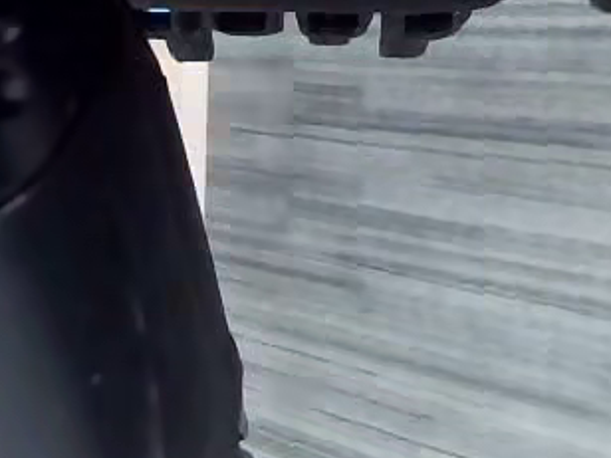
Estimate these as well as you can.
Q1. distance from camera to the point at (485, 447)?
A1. The camera's distance to the point at (485, 447) comes out to 65.9 cm.

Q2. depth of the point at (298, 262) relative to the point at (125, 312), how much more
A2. Depth-wise, the point at (298, 262) exceeds the point at (125, 312) by 65.5 cm.

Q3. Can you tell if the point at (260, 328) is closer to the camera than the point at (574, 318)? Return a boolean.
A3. False

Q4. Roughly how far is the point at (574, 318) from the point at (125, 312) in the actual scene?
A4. As the crow flies, the point at (574, 318) to the point at (125, 312) is 60.8 cm.

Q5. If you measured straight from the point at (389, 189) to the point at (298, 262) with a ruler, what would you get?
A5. From the point at (389, 189) to the point at (298, 262) it is 14.1 cm.

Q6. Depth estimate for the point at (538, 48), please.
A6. The point at (538, 48) is at a depth of 57.3 cm.

